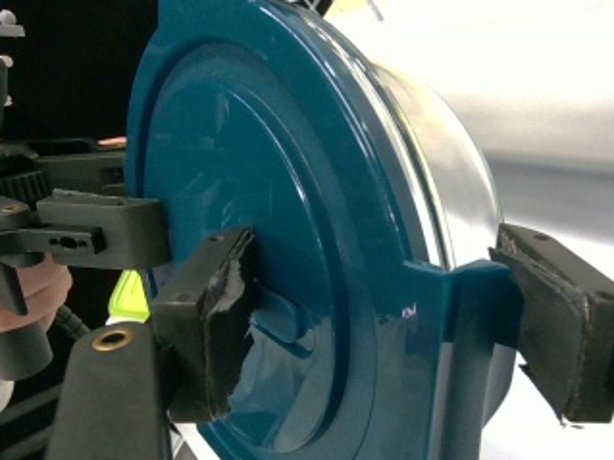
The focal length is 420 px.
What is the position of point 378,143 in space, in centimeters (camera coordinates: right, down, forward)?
(1.2, -1.5, 7.2)

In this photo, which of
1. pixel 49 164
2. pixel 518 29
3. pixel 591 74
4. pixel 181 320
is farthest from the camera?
pixel 518 29

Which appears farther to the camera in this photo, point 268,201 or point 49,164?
point 49,164

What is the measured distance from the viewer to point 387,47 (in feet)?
1.378

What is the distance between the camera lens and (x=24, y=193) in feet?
0.621

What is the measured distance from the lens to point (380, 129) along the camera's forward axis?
7.3 centimetres

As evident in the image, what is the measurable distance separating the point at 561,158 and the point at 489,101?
0.261 feet

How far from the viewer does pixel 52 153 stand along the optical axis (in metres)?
0.217

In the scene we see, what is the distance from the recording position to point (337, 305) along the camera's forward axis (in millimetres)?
81

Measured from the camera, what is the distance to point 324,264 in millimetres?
81

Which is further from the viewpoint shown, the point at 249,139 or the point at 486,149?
the point at 486,149

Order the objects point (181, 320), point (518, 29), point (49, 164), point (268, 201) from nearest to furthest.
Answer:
1. point (181, 320)
2. point (268, 201)
3. point (49, 164)
4. point (518, 29)

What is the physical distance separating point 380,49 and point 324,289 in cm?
40.7

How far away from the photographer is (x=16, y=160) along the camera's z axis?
0.637 ft

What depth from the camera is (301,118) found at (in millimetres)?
83

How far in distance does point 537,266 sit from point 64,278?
22.5cm

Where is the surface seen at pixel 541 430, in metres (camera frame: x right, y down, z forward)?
(0.117, 0.100, 0.200)

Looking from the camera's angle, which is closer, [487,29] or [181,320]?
[181,320]

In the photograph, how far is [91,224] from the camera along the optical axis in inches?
5.58

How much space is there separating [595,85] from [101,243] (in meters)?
0.289

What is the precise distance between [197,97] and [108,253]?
0.198 ft

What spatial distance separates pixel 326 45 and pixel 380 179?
0.029 m

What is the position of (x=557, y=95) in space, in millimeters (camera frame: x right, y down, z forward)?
(167, -90, 266)
